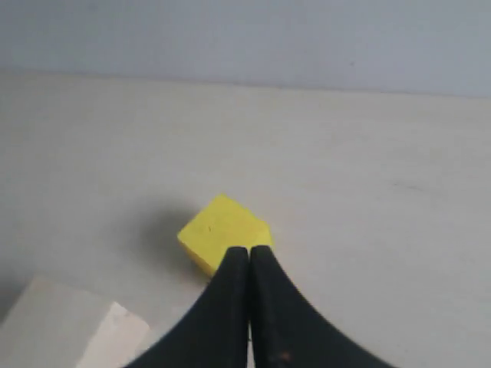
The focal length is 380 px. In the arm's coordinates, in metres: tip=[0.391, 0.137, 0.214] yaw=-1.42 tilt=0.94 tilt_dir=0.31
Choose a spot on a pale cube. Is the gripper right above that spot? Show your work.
Pale cube: pixel (69, 330)
Going straight down, the gripper lands at: (300, 359)
Gap right in the image ~ -0.158 m
Gap up in the image ~ 0.013 m
Image right, in the arm's axes = (cos(yaw), sin(yaw)) = (cos(-1.42), sin(-1.42)) = (0.150, -0.989)
Image up, in the arm's axes = (-sin(yaw), cos(yaw)) = (0.989, 0.150)
Move = gap right * image right + gap up * image up = -0.158 * (0.150, -0.989) + 0.013 * (0.989, 0.150) = (-0.011, 0.158) m
Target = tip + move = (0.391, 0.137) + (-0.011, 0.158) = (0.380, 0.295) m
Distance to move = sqrt((-0.011)**2 + 0.158**2) = 0.158 m
Lined up (within 0.02 m)? 0.158 >= 0.02, so no
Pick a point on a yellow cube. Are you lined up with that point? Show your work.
Yellow cube: pixel (218, 228)
Going straight down, the gripper lands at: (300, 359)
Gap right in the image ~ -0.061 m
Gap up in the image ~ 0.099 m
Image right, in the arm's axes = (cos(yaw), sin(yaw)) = (cos(-1.42), sin(-1.42)) = (0.150, -0.989)
Image up, in the arm's axes = (-sin(yaw), cos(yaw)) = (0.989, 0.150)
Move = gap right * image right + gap up * image up = -0.061 * (0.150, -0.989) + 0.099 * (0.989, 0.150) = (0.089, 0.075) m
Target = tip + move = (0.391, 0.137) + (0.089, 0.075) = (0.480, 0.212) m
Distance to move = sqrt(0.089**2 + 0.075**2) = 0.116 m
Lined up (within 0.02 m)? 0.116 >= 0.02, so no
